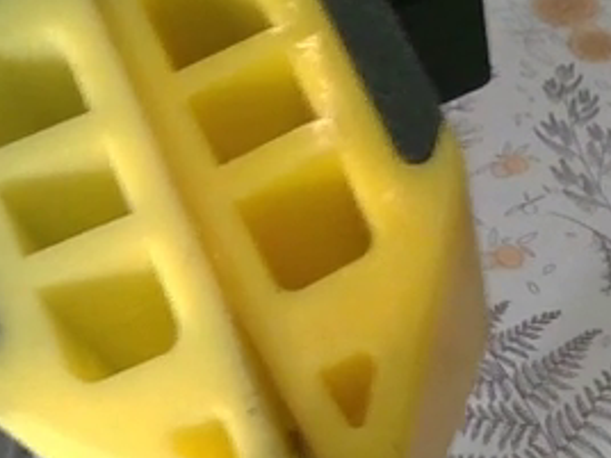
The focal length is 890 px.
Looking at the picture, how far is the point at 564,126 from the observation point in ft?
1.395

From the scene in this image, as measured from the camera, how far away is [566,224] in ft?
1.246

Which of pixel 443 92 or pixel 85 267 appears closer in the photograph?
pixel 85 267

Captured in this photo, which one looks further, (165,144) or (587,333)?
(587,333)

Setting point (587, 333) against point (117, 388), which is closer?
point (117, 388)

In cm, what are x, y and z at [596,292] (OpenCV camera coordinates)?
(11.8, 2.6, 35.1)

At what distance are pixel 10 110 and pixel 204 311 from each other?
0.031 metres

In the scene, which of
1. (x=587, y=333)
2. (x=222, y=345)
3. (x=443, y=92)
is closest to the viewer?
(x=222, y=345)

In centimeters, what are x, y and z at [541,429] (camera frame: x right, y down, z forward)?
(8.5, 7.3, 31.1)

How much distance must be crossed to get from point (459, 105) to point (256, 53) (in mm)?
374

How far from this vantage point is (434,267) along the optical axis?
7.9 centimetres

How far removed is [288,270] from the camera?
8.7 cm

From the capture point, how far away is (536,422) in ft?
1.030

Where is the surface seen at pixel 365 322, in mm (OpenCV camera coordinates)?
(5, 8, 78)

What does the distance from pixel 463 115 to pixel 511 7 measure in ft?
0.327

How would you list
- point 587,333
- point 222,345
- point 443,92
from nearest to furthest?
point 222,345, point 443,92, point 587,333

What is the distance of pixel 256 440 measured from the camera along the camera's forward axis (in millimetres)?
75

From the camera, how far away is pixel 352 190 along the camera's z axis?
3.31 inches

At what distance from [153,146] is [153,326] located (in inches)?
0.67

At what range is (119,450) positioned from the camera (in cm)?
7.6

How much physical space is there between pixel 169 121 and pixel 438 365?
34 millimetres

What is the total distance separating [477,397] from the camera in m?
0.326

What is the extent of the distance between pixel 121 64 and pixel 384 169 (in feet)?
0.087
